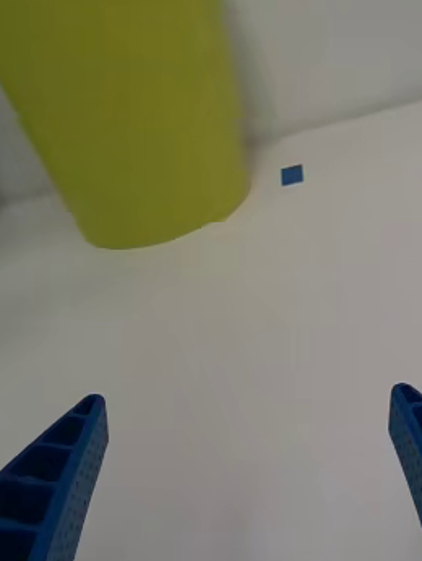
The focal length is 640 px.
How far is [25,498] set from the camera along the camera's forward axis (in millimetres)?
130

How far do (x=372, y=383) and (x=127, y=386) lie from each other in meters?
0.134

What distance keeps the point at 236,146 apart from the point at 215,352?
0.204 meters

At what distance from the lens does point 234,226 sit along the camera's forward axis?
48.9 cm

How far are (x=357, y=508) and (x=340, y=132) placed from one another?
418mm

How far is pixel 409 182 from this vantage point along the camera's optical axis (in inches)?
18.48

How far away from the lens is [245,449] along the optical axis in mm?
296

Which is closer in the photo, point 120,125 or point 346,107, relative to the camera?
point 120,125

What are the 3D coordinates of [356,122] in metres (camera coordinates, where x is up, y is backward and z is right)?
(0.155, -0.606, 0.142)

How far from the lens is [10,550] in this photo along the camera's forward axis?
0.386ft

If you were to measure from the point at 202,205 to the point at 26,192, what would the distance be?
27.0 cm

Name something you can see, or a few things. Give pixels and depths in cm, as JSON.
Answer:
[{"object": "light green bin", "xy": [120, 91], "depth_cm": 42.9}]

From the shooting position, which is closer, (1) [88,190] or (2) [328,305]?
(2) [328,305]

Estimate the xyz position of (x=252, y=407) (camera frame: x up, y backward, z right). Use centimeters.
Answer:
(-6.2, -31.7, 2.1)

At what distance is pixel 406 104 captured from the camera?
612mm

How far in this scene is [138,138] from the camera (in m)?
0.451

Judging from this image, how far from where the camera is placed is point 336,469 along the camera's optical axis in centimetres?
27.2

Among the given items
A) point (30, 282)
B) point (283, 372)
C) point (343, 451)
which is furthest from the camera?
point (30, 282)
